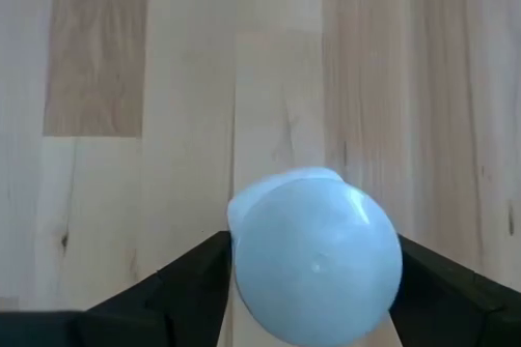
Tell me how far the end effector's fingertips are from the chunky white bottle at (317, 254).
3.5 cm
